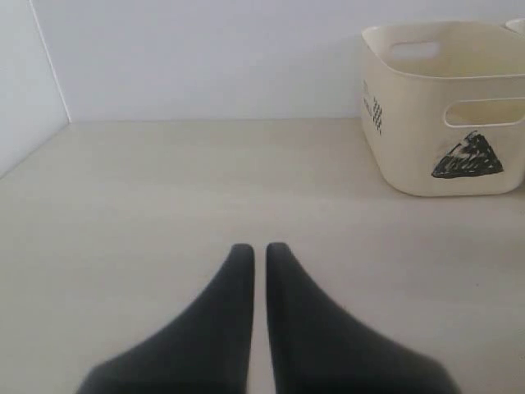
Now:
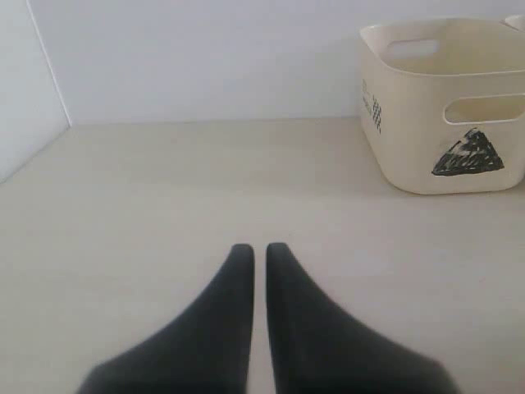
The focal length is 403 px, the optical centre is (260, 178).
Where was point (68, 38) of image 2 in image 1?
[69, 34]
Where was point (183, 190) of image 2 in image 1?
[182, 189]
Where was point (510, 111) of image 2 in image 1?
[510, 114]
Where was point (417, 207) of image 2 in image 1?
[416, 209]
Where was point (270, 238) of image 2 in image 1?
[269, 238]
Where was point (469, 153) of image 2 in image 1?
[469, 156]
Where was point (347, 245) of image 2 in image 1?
[345, 246]
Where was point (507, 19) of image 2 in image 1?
[507, 23]
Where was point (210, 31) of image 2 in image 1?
[211, 29]
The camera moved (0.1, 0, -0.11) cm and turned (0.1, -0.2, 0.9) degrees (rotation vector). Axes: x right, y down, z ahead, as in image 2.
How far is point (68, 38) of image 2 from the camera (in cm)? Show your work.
Same point in image 1: (69, 34)
Lens distortion: small
Without the rotation = (69, 34) rotated by (-0.1, 0.2, -0.9) degrees = (69, 38)
Parallax in x = 69 - 68 = 1 px, too small to triangulate
Depth by eye ≈ 62.9 cm
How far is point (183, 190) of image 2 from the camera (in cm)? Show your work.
Same point in image 1: (182, 189)
Lens distortion: small
Without the rotation = (182, 189) rotated by (-0.1, 0.2, -0.9) degrees = (184, 191)
Parallax in x = 184 - 183 = 1 px, too small to triangulate
Depth by eye ≈ 50.3 cm
